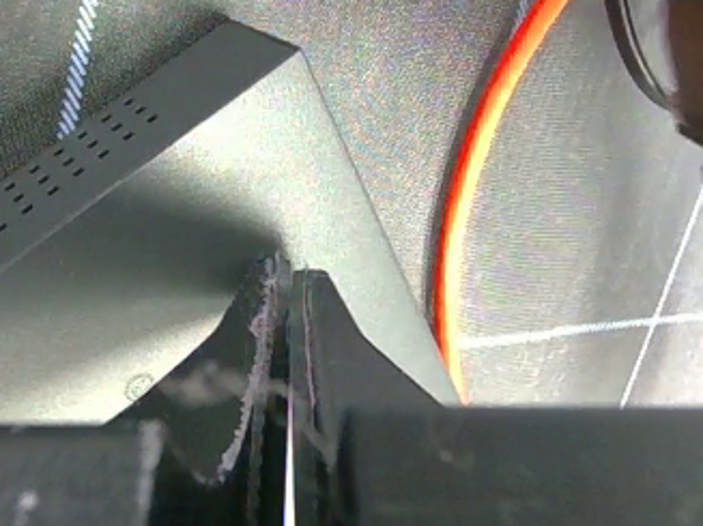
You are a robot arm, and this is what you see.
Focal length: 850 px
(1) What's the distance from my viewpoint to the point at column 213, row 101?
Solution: Looks like 13.2 centimetres.
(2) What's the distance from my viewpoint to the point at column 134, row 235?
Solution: Looks like 13.0 centimetres.
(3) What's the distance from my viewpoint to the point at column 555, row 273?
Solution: Looks like 24.3 centimetres.
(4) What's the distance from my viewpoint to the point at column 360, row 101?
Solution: Looks like 17.6 centimetres.
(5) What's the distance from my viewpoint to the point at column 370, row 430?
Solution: Looks like 3.6 centimetres.
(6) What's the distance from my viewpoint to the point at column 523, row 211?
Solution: Looks like 22.3 centimetres.
